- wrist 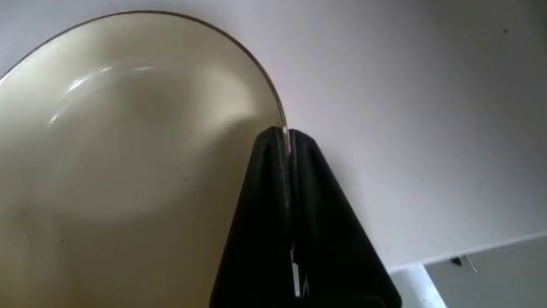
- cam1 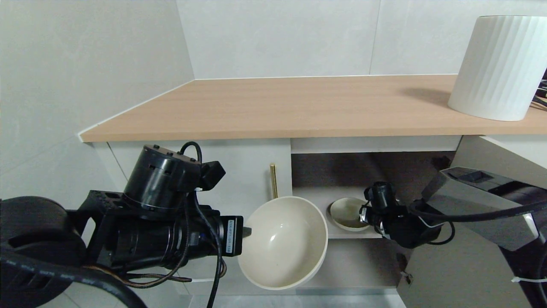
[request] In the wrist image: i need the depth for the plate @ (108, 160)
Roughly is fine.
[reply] 7 in
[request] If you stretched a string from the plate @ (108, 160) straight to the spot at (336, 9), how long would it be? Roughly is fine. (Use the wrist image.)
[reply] 6 in
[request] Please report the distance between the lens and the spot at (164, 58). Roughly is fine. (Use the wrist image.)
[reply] 7 in
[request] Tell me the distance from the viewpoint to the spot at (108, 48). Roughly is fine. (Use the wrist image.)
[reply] 7 in
